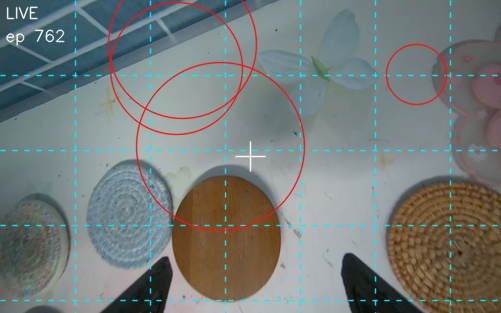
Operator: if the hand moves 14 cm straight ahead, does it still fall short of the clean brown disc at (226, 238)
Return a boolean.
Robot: False
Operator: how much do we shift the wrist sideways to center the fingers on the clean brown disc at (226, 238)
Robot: Left by 2.6 cm.
